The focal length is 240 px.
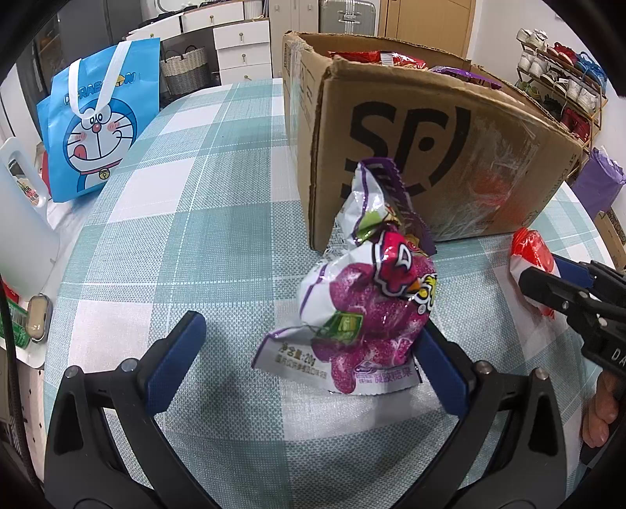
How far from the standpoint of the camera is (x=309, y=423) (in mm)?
120

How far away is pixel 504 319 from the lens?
0.503 ft

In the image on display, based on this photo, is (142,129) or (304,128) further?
(142,129)

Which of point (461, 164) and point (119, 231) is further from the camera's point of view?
point (119, 231)

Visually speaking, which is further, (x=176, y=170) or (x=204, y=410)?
(x=176, y=170)

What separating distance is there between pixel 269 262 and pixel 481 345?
189 mm

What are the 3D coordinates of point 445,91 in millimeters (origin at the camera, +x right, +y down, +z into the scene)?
(65, -72, 81)

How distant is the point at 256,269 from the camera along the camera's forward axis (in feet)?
0.612

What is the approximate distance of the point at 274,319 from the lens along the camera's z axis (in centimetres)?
16.2

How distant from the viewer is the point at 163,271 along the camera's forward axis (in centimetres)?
18.3

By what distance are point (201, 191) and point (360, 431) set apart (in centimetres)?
26.1

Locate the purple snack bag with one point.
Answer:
(363, 313)

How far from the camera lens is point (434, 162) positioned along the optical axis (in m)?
0.118

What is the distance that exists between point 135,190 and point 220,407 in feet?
0.896

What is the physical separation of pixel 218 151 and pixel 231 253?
0.559 ft

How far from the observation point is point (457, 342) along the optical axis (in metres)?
0.147

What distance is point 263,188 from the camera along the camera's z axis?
241 millimetres

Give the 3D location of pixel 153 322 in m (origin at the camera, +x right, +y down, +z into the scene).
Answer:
(-0.121, 0.060, 0.156)
